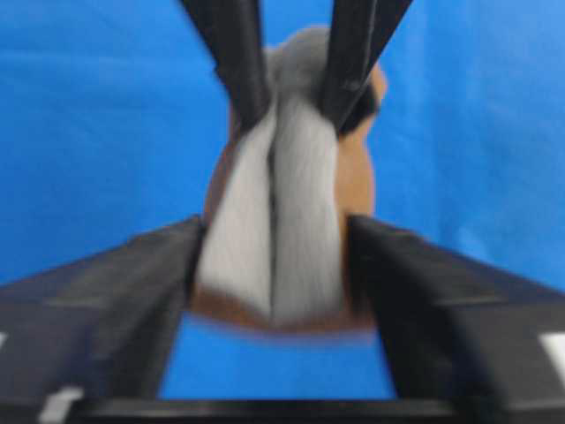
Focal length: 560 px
[INFO] the spot at 47,132 distance from lens (m): 0.284
[INFO] the spot at 141,185 distance to camera (m): 0.280
[INFO] the spot at 99,233 depth from viewpoint (m): 0.274
[INFO] far object the spot at 373,310 vs the spot at 448,22: spot at 448,22
